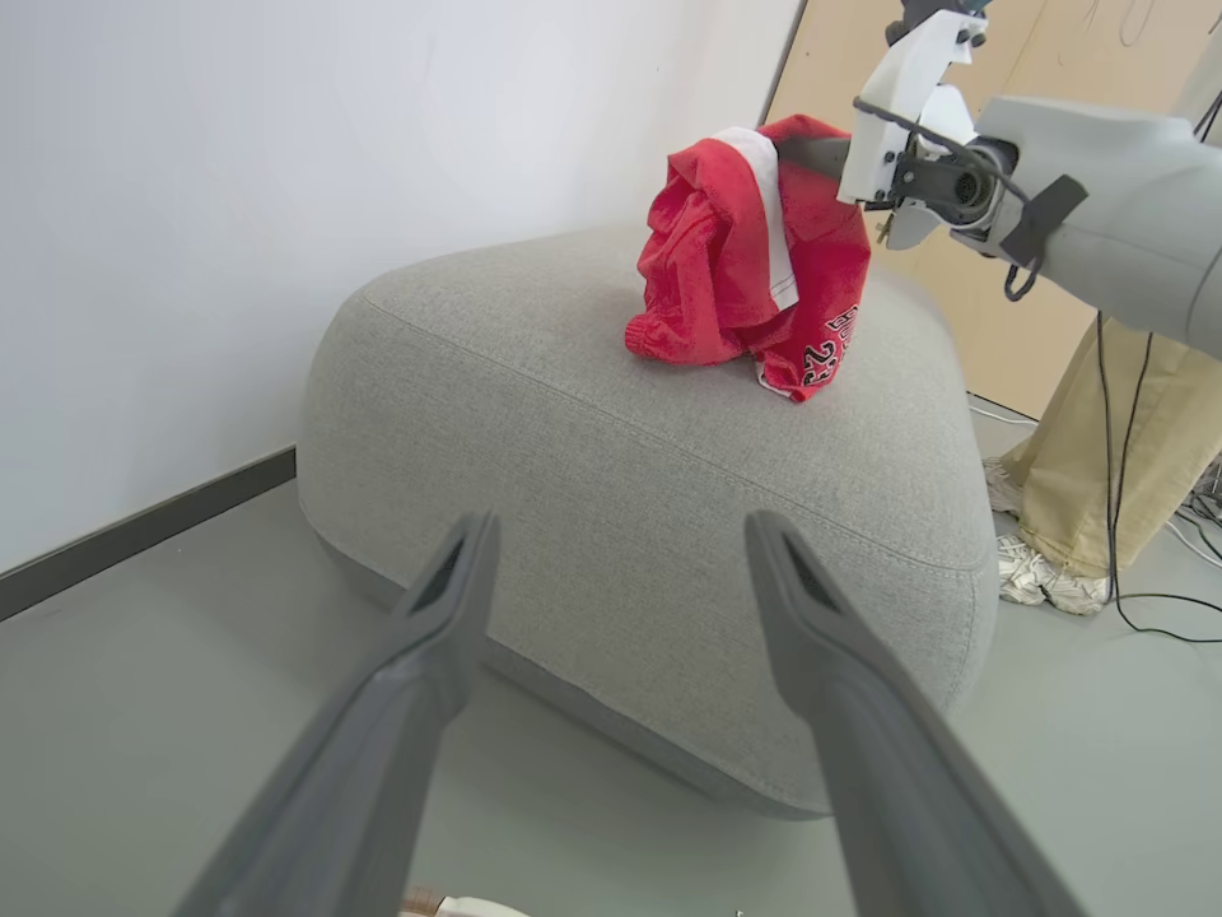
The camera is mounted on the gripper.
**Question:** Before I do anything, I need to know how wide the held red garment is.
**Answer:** 15.4 centimeters

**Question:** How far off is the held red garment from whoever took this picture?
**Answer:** 40.7 centimeters

